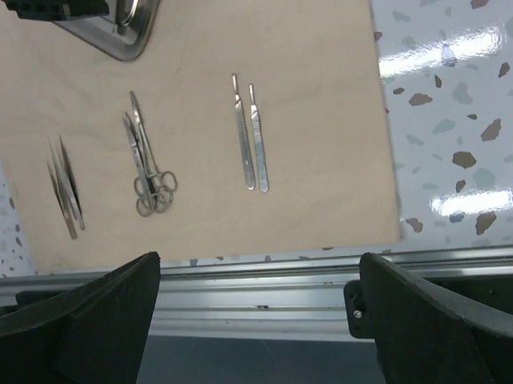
lateral offset of the slim silver instrument at (240,119) from the gripper fingers (centimetres)?
=> Left 2.4 cm.
Question for the scene: gripper goes 50 cm ahead in its facing direction — is the slim silver instrument at (240,119) still beyond it? (Y/N)
=> N.
